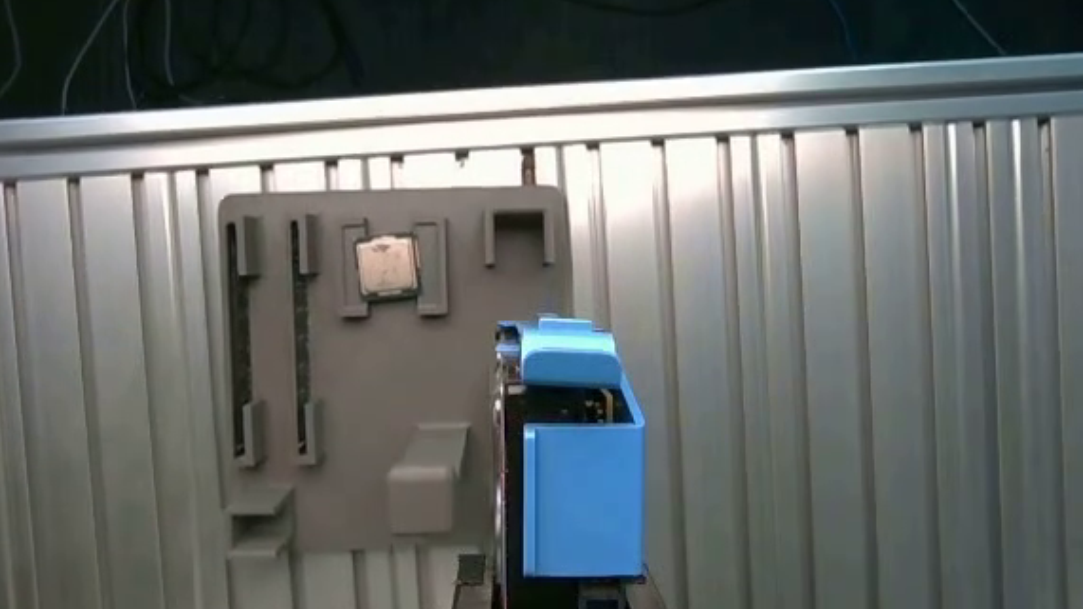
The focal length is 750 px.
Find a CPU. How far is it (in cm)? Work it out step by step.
Location: (384, 268)
Opposite edges: (385, 235), (390, 298)
Size in the image = √((390 - 385)² + (298 - 235)²) = 63 px
Real size ≈ 3.6 cm
Depth = focal length · real size / size in the image = 750 · 3.6 / 63 = 42.9 cm
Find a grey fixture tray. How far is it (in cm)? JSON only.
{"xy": [458, 241], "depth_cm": 45.0}
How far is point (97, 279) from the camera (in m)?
0.456
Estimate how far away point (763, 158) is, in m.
0.458
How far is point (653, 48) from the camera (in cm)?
127.3
